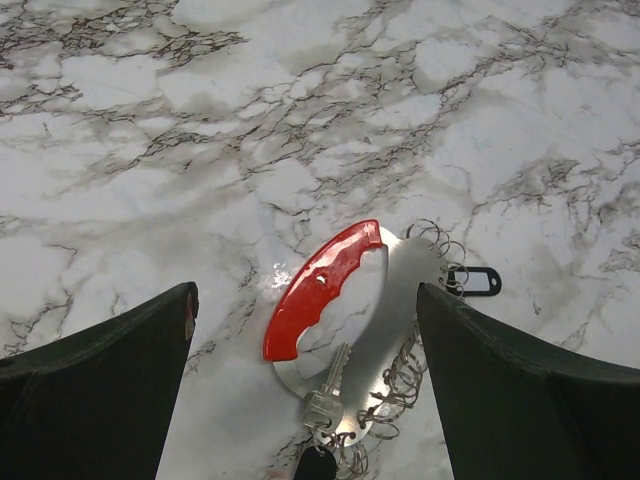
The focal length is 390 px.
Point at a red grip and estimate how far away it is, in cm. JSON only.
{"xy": [318, 280], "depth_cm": 25.3}
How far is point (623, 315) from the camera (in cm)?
31.9
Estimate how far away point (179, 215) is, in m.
0.244
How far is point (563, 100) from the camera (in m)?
0.372
